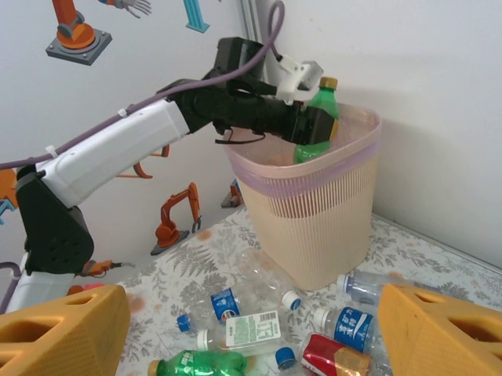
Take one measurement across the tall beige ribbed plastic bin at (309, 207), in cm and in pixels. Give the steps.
True size: about 23.0 cm
Edges: (253, 224), (374, 180)
Size in pixels = sqrt((374 - 253)^2 + (224 - 180)^2) = 129 px
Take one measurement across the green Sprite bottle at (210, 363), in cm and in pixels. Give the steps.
True size: about 16.1 cm
Edges: (150, 363), (246, 363)
Size in pixels = 246 - 150 = 96 px
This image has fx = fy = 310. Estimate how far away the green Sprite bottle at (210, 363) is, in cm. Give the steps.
Distance = focal length * true size / size in pixels = 310 * 16.1 / 96 = 52.0 cm
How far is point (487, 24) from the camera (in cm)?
46.6
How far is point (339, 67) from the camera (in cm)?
71.6
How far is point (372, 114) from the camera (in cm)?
52.7
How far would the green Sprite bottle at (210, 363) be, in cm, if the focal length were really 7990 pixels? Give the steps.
Distance = focal length * true size / size in pixels = 7990 * 16.1 / 96 = 1340.0 cm
